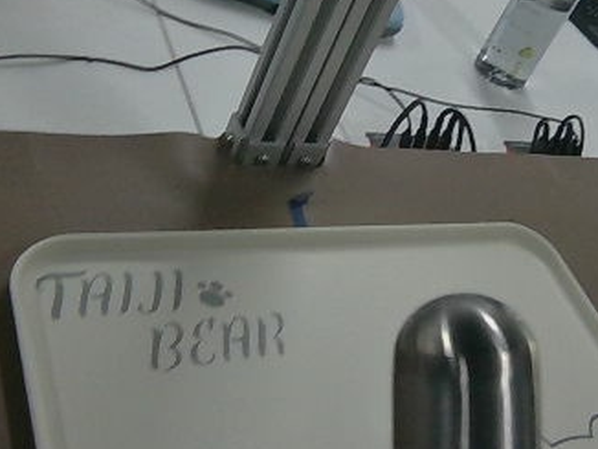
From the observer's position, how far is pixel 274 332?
50.0 centimetres

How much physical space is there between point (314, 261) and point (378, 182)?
109 mm

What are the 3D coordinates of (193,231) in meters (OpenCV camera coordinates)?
(-0.062, 0.004, 0.519)

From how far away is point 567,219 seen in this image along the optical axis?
2.252ft

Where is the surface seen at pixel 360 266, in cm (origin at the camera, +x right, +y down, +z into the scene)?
(4.0, 2.8, 56.2)

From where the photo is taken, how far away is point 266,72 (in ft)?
1.818

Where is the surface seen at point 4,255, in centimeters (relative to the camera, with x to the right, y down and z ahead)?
(-15.4, 1.6, 47.6)

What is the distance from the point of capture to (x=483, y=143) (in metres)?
0.909

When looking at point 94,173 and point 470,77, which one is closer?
point 94,173

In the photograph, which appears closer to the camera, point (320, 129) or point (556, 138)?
point (320, 129)

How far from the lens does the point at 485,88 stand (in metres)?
0.995

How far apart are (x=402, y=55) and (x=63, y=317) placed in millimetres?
623

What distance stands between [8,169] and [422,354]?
1.475 ft

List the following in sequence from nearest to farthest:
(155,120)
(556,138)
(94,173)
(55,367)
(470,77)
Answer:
(55,367) → (94,173) → (155,120) → (556,138) → (470,77)

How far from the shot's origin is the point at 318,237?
0.557 m

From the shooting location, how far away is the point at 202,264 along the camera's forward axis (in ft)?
1.691

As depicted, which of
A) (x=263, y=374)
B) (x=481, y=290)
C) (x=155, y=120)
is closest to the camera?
(x=263, y=374)

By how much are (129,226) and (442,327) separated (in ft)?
1.397

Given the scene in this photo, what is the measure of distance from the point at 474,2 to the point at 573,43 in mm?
160

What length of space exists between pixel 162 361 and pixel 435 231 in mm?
225

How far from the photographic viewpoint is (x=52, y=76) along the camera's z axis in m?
0.739

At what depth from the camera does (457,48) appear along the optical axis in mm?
1041

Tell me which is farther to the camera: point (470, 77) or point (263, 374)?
point (470, 77)
